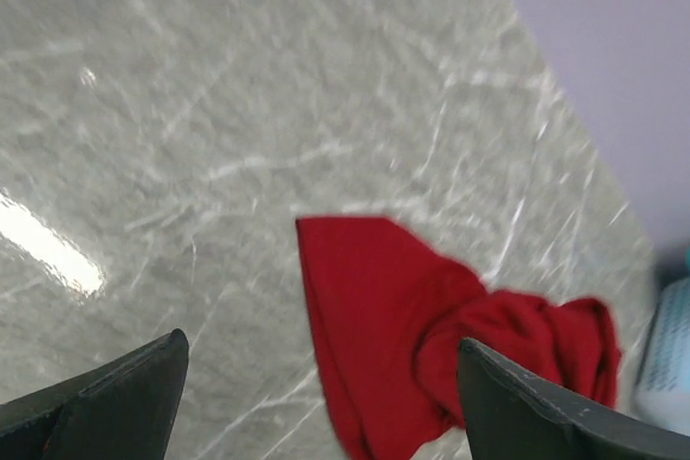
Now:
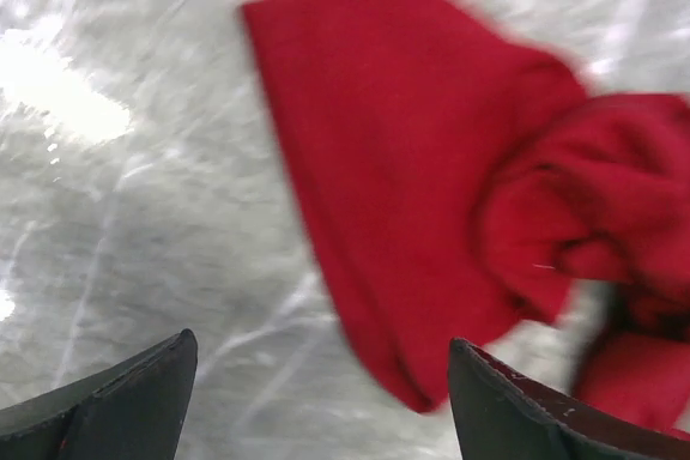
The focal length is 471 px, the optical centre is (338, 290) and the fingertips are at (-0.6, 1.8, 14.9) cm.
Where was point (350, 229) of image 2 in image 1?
[339, 344]
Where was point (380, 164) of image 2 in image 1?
[360, 310]
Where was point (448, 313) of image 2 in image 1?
[397, 412]
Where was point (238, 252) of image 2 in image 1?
[274, 347]
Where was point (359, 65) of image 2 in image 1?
[353, 253]
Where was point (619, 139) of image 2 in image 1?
[505, 315]
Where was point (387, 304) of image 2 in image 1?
[358, 398]
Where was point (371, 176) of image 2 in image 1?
[355, 316]
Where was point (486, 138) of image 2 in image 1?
[425, 306]
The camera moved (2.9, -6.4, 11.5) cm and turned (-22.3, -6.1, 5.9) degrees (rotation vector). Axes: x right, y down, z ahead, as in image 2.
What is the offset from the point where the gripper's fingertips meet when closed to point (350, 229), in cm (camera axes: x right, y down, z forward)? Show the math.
In image 1: (339, 344)
Lens distortion: small
Corrected for the turn = (339, 344) rotated by (22.3, 6.1, -5.9) degrees = (387, 154)
Disparity in y = 154 − 229 = -75 px
Pixels from centre = 154 − 290 = -136 px
Depth = (focal length × move down − pixels from centre × move ahead) ÷ disparity = (471 × (-6.4) − (-136) × 11.5) ÷ (-75) = (-3014.4 − (-1564)) ÷ (-75) = -1450.4 ÷ (-75) = 19.3 cm
Right of the camera = (x − centre x) × depth ÷ focal length = (350 − 338) × 19.3 ÷ 471 = 0.5 cm
Down from the camera = (y − centre y) × depth ÷ focal length = (229 − 290) × 19.3 ÷ 471 = -2.5 cm
From the fingertips = (right, down, depth) − fingertips = (0.5, -2.5, 19.3) − (-0.6, 1.8, 14.9) = (1.1, -4.3, 4.4) cm
Between the fingers? no
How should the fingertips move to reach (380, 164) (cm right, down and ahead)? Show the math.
In image 1: (360, 310)
Lens distortion: small
Corrected for the turn = (360, 310) rotated by (22.3, 6.1, -5.9) degrees = (406, 114)
Disparity in y = 114 − 164 = -50 px
Pixels from centre = 114 − 290 = -176 px
Depth = (focal length × move down − pixels from centre × move ahead) ÷ disparity = (471 × (-6.4) − (-176) × 11.5) ÷ (-50) = (-3014.4 − (-2024)) ÷ (-50) = -990.4 ÷ (-50) = 19.8 cm
Right of the camera = (x − centre x) × depth ÷ focal length = (380 − 338) × 19.8 ÷ 471 = 1.8 cm
Down from the camera = (y − centre y) × depth ÷ focal length = (164 − 290) × 19.8 ÷ 471 = -5.3 cm
From the fingertips = (right, down, depth) − fingertips = (1.8, -5.3, 19.8) − (-0.6, 1.8, 14.9) = (2.4, -7.1, 4.9) cm
Between the fingers? no
